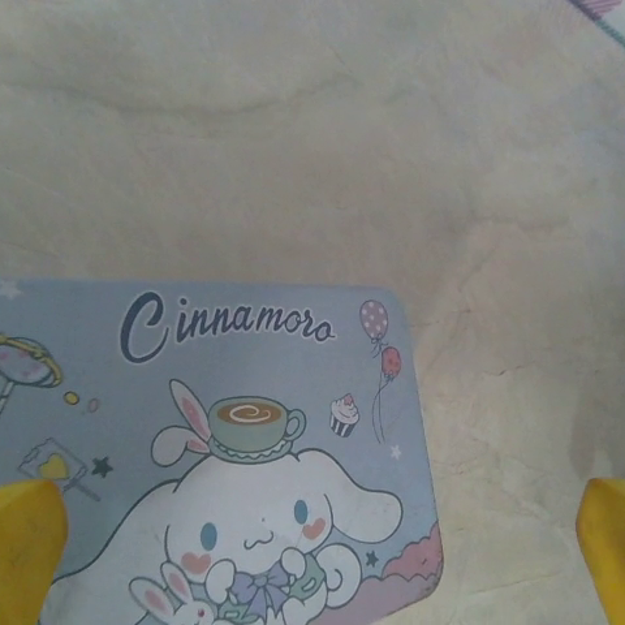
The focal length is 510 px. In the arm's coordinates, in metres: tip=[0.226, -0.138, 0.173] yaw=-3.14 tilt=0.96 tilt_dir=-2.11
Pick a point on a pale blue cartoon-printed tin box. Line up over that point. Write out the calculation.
Pale blue cartoon-printed tin box: pixel (227, 430)
Where the gripper would land: (163, 499)
Error right in the image ≈ 0.019 m
Error up in the image ≈ 0.022 m
Image right, in the arm's axes = (cos(yaw), sin(yaw)) = (cos(-3.14), sin(-3.14)) = (-1.000, -0.002)
Image up, in the arm's axes = (-sin(yaw), cos(yaw)) = (0.002, -1.000)
Move = error right × image right + error up × image up = 0.019 × (-1.000, -0.002) + 0.022 × (0.002, -1.000) = (-0.019, -0.022) m
Target = tip + move = (0.226, -0.138) + (-0.019, -0.022) = (0.207, -0.160) m
Distance to move = √((-0.019)² + (-0.022)²) = 0.029 m
Lined up before the move (within 0.02 m)? 0.029 ≥ 0.02, so no
